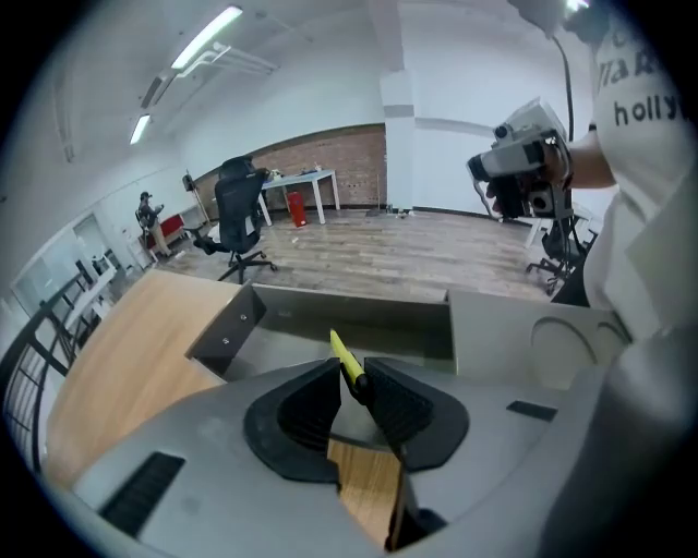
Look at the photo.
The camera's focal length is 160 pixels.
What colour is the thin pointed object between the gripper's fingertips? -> It is yellow.
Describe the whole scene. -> A gripper with black fingers is in front of an open grey tray beside a wooden surface, in a large room with white walls and a wood-look floor. A person in a white top on the right holds another device, and someone else stands far off on the left. Desks and office chairs can be seen in the background.
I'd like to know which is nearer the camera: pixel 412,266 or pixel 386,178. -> pixel 412,266
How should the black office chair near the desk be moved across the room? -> Hold the backrest and roll it gently.
